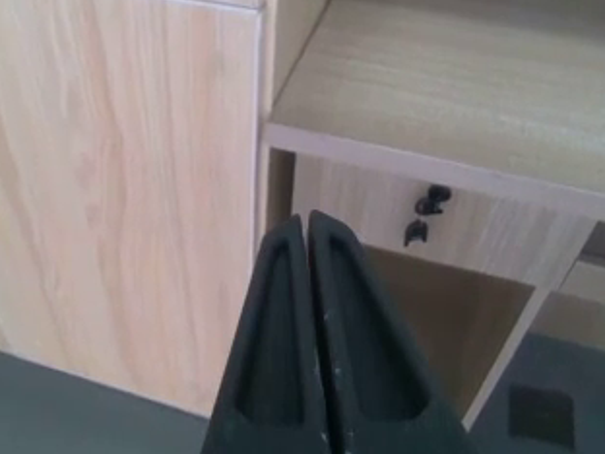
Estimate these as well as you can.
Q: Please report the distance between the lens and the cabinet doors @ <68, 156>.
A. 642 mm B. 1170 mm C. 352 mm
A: A
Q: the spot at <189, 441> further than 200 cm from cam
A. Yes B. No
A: B
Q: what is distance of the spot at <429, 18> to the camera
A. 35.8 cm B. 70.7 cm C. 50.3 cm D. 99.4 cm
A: B
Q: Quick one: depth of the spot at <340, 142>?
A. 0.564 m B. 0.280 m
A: A
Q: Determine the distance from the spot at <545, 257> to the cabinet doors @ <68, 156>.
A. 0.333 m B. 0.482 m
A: B
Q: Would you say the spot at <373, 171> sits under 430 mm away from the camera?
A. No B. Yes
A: A
